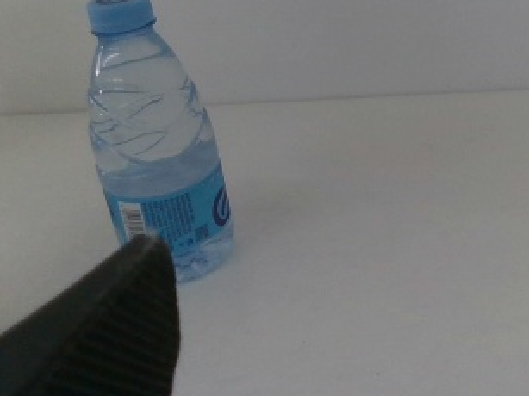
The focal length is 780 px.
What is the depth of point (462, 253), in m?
0.440
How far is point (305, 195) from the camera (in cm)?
51.4
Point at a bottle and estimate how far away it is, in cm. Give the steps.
Position in the image: (152, 136)
Endpoints: (94, 150), (208, 123)
Apparent size = sqrt((208 - 94)^2 + (150 - 123)^2) = 117 px
True size ≈ 6.0 cm
Distance = focal length * true size / apparent size = 780 * 6.0 / 117 = 40.0 cm
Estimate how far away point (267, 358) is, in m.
0.377
